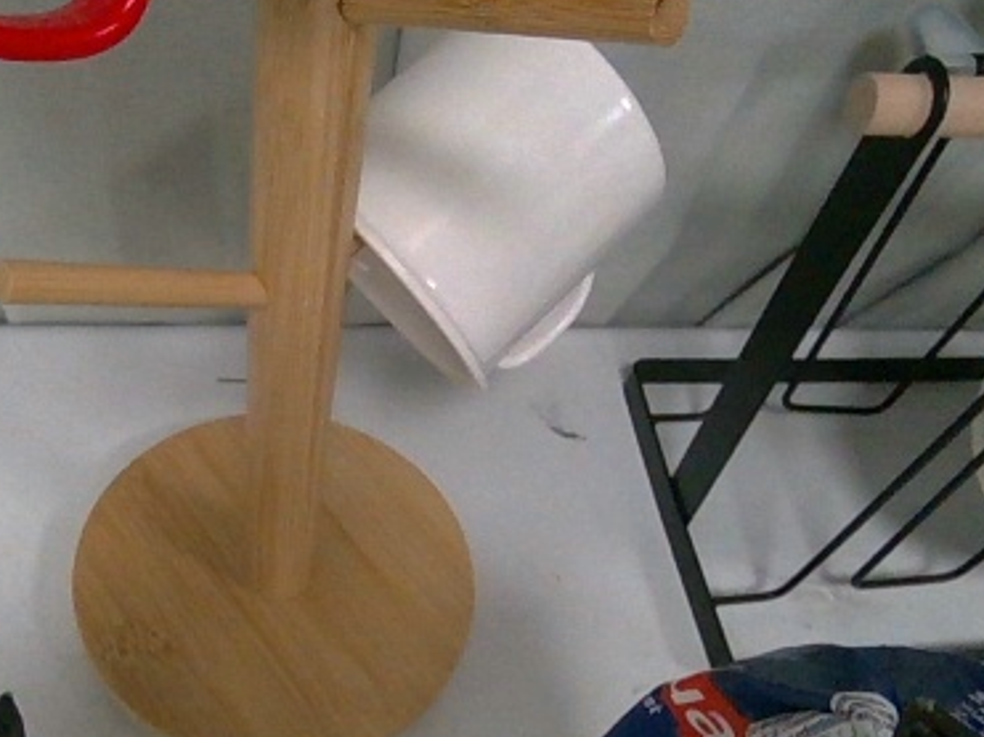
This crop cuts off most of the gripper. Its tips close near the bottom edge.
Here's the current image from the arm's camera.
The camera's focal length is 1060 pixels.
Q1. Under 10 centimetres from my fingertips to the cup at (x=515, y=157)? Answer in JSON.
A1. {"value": false}

